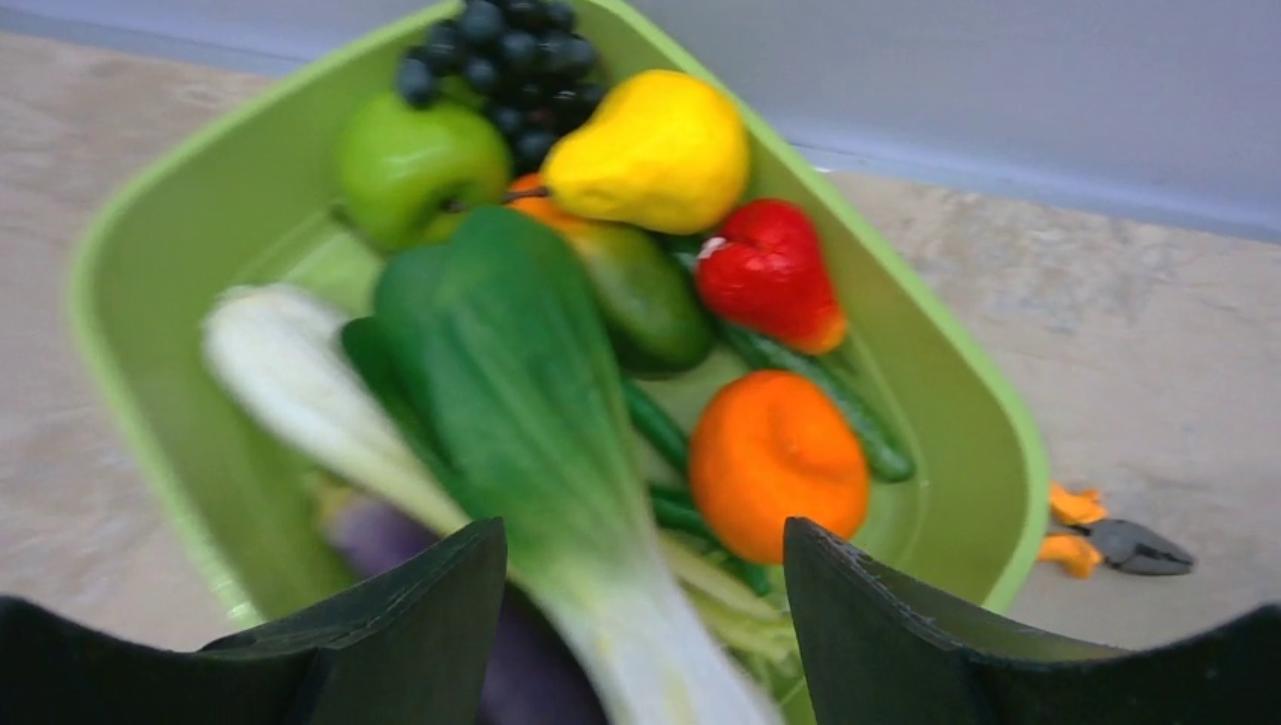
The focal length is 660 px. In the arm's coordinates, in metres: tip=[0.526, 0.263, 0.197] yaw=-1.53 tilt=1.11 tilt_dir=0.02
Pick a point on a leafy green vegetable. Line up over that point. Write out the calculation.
Leafy green vegetable: at (514, 378)
Going straight down, the gripper lands at: (628, 566)
Gap right in the picture ~ -0.042 m
Gap up in the picture ~ 0.061 m
Picture right, in the arm's axes = (cos(yaw), sin(yaw)) = (cos(-1.53), sin(-1.53)) = (0.041, -0.999)
Picture up, in the arm's axes = (-sin(yaw), cos(yaw)) = (0.999, 0.041)
Move = gap right * picture right + gap up * picture up = -0.042 * (0.041, -0.999) + 0.061 * (0.999, 0.041) = (0.059, 0.044) m
Target = tip + move = (0.526, 0.263) + (0.059, 0.044) = (0.585, 0.307) m
Distance to move = sqrt(0.059**2 + 0.044**2) = 0.074 m
Lined up already (within 0.02 m)? 0.074 >= 0.02, so no
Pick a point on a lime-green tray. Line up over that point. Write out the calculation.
Lime-green tray: at (967, 393)
Going straight down, the gripper lands at: (628, 566)
Gap right in the picture ~ 0.143 m
Gap up in the picture ~ 0.071 m
Picture right, in the arm's axes = (cos(yaw), sin(yaw)) = (cos(-1.53), sin(-1.53)) = (0.041, -0.999)
Picture up, in the arm's axes = (-sin(yaw), cos(yaw)) = (0.999, 0.041)
Move = gap right * picture right + gap up * picture up = 0.143 * (0.041, -0.999) + 0.071 * (0.999, 0.041) = (0.077, -0.140) m
Target = tip + move = (0.526, 0.263) + (0.077, -0.140) = (0.603, 0.123) m
Distance to move = sqrt(0.077**2 + (-0.140)**2) = 0.160 m
Lined up already (within 0.02 m)? 0.160 >= 0.02, so no
